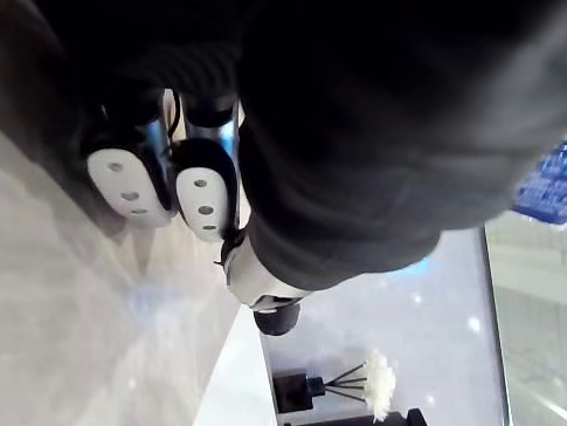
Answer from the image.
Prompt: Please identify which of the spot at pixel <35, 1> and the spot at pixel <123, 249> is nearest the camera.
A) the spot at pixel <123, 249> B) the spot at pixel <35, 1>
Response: B)

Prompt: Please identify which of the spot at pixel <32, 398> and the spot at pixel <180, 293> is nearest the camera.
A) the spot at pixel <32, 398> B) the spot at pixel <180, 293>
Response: A)

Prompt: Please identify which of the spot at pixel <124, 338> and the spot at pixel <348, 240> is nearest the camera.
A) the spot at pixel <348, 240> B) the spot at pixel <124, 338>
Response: A)

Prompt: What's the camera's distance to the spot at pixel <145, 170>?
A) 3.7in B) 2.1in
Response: A)

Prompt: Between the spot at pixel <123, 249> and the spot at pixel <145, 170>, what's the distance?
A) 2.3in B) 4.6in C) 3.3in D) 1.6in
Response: D)

